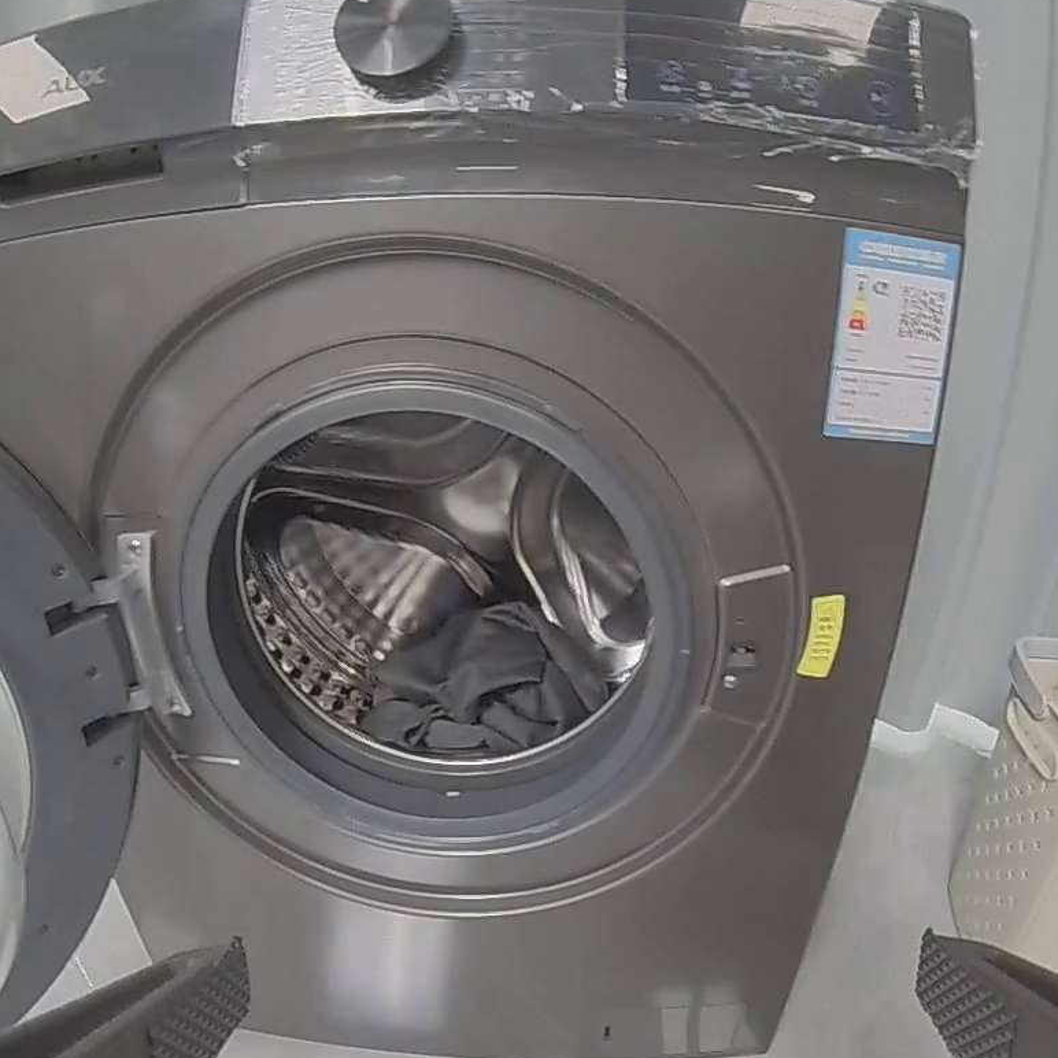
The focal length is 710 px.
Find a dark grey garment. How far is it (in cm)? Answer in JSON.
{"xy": [500, 679], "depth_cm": 56.7}
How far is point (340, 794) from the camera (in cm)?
48.6
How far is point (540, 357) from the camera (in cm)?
36.7
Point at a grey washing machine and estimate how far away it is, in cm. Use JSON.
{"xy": [399, 569], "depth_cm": 73.5}
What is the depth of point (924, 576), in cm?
104.2
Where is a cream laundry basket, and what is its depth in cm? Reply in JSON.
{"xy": [1049, 891], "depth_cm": 57.7}
